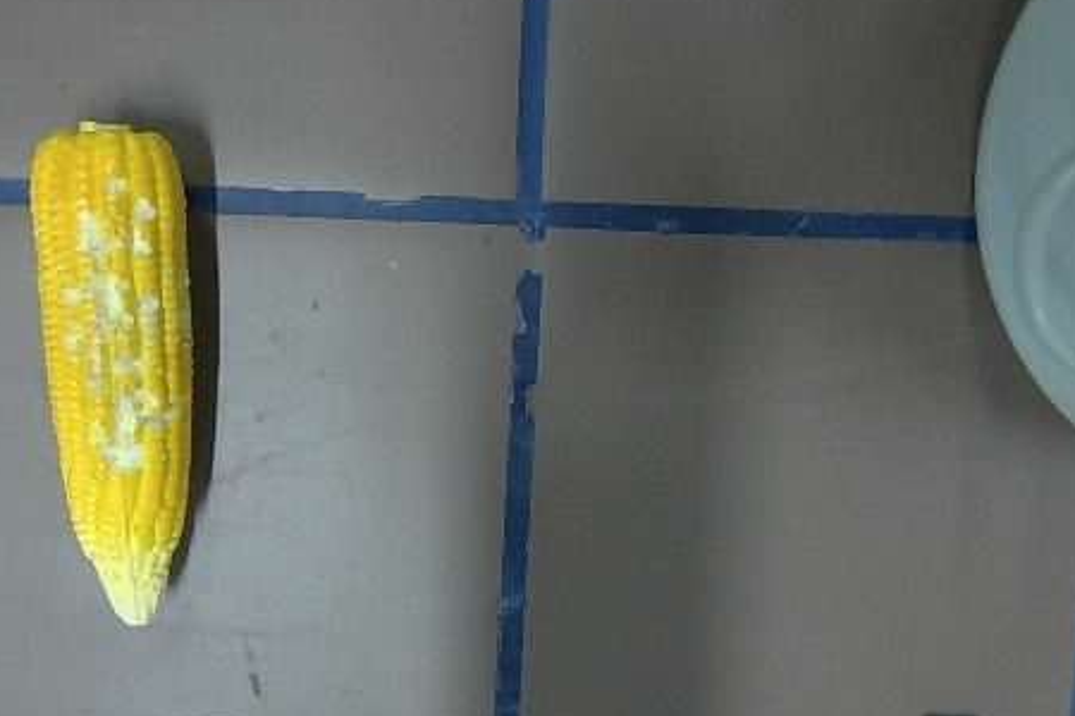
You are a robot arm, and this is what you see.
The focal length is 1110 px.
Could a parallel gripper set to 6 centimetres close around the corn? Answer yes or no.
Yes

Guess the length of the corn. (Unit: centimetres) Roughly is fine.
18 centimetres end to end.

